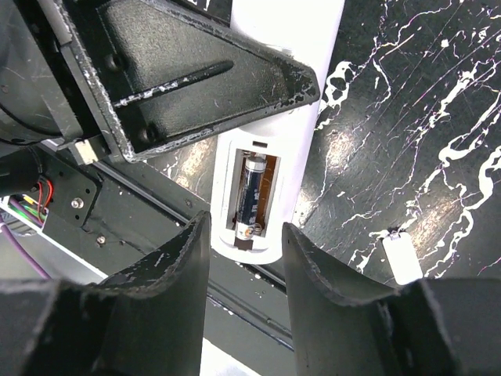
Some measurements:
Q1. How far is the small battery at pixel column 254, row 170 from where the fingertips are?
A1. 3.0 cm

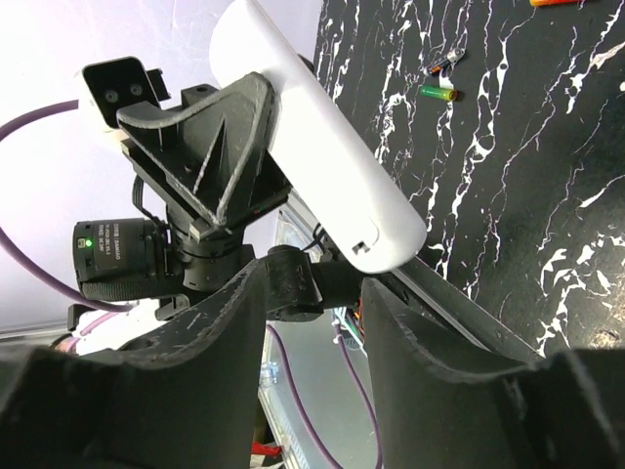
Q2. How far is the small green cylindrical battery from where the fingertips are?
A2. 30.6 cm

